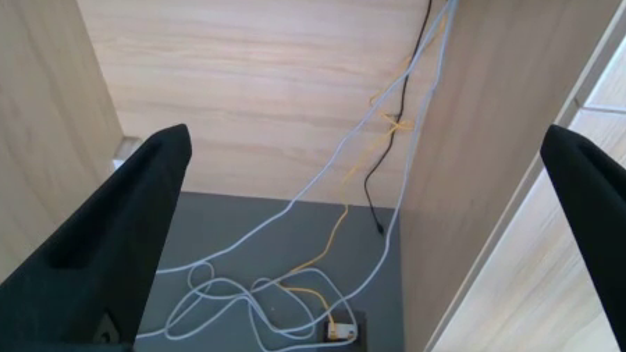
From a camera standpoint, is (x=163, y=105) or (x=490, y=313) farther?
(x=163, y=105)

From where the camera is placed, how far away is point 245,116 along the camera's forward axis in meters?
1.075

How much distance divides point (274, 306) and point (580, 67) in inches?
34.24

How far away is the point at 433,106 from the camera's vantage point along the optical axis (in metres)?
0.942

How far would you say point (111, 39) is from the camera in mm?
958

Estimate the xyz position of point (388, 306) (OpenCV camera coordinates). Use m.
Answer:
(0.181, 0.308, 1.098)

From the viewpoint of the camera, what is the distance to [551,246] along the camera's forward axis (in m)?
0.548

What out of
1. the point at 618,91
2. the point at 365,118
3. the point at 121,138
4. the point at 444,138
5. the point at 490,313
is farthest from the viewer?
the point at 121,138

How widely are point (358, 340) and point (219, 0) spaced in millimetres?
776

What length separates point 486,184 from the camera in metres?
0.612

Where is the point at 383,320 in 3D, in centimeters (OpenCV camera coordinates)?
(16.5, 33.4, 108.1)

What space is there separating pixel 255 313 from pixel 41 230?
47.5 centimetres

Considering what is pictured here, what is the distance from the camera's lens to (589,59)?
0.386 meters

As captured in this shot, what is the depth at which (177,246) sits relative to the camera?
119.3cm

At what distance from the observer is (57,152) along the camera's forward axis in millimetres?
892

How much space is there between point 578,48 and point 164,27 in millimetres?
767

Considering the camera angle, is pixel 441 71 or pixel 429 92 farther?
pixel 429 92

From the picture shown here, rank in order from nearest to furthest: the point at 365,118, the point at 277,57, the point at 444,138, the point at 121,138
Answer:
the point at 444,138 < the point at 277,57 < the point at 365,118 < the point at 121,138

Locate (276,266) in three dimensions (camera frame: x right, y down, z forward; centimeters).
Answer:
(-8.7, 22.1, 115.6)

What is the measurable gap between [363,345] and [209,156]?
0.588m

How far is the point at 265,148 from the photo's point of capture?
1148 mm

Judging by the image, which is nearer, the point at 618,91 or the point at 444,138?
the point at 618,91

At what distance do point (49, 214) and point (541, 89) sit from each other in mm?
857
